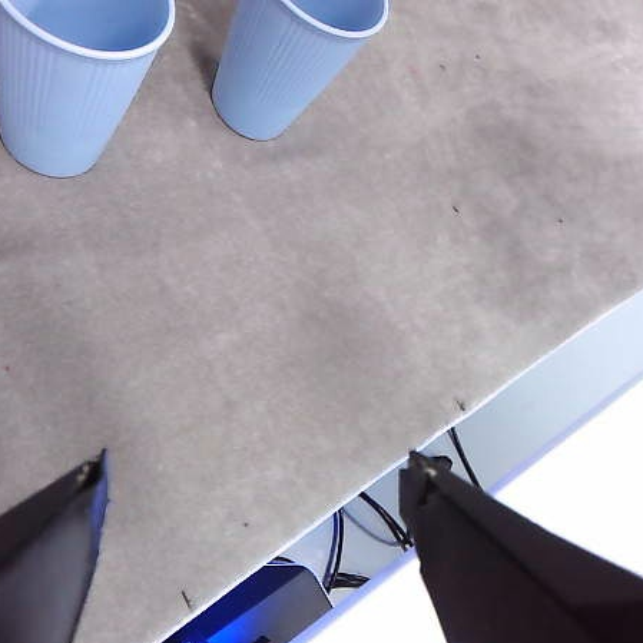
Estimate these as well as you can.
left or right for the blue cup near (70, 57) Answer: left
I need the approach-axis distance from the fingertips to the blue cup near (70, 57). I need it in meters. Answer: 0.185
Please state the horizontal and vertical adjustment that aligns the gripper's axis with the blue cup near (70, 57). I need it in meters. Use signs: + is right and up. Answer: -0.078, 0.089
